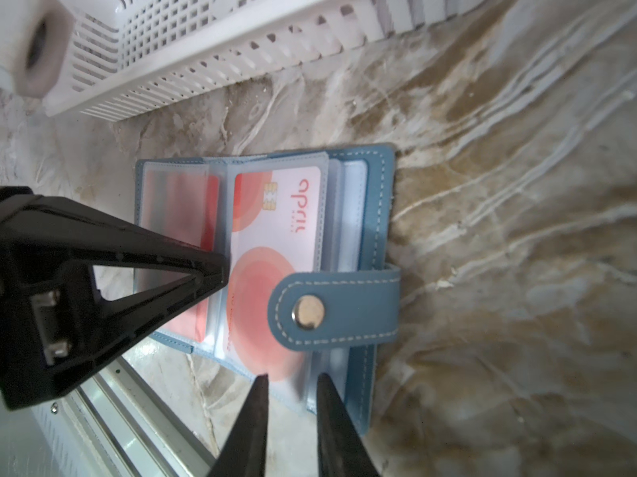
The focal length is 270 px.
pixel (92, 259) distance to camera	89 millimetres
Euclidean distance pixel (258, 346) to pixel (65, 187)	272 millimetres
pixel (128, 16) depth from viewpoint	186 millimetres
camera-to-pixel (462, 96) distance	95 millimetres
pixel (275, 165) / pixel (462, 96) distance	70 millimetres
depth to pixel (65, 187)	240 millimetres
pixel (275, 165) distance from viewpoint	113 millimetres
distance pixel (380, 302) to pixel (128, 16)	258 millimetres
